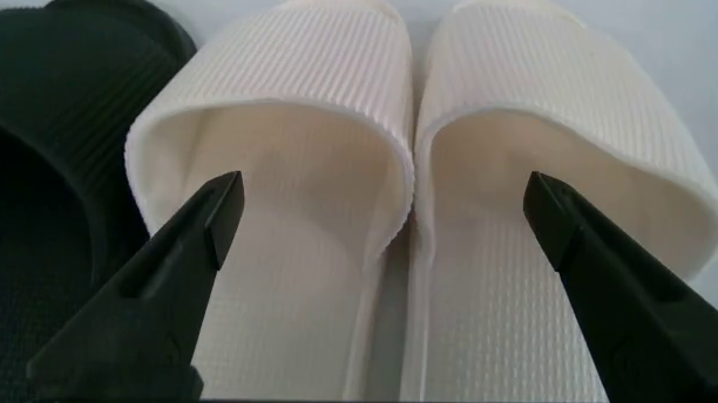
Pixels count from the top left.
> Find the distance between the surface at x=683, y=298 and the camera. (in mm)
~75 mm
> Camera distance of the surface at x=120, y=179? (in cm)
~13.0 cm
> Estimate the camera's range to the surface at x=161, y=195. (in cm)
~13.8 cm
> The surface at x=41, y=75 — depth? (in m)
~0.127 m
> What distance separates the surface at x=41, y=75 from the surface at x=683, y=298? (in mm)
~188 mm
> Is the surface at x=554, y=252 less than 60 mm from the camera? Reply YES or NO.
NO
